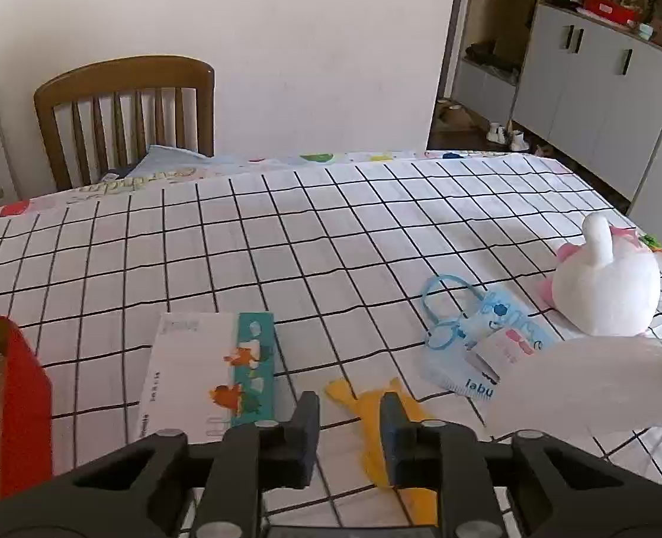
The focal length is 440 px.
> Which of the surface at (17, 34) and the surface at (262, 207) is the camera farther from?
A: the surface at (17, 34)
B: the surface at (262, 207)
A
> Please give distance of the surface at (17, 34) from the surface at (473, 84).
A: 2679 mm
B: 4919 mm
C: 1459 mm
D: 9030 mm
A
> Depth-wise, the surface at (473, 84) or the surface at (66, 26): which comes first?
A: the surface at (473, 84)
B: the surface at (66, 26)
B
